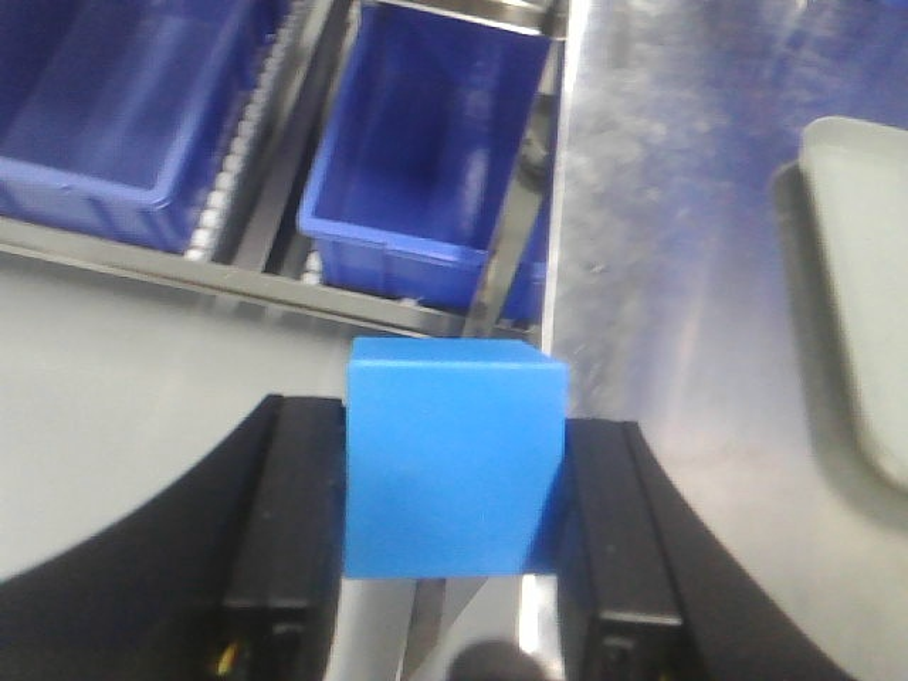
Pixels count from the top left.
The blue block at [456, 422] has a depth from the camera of four inches.
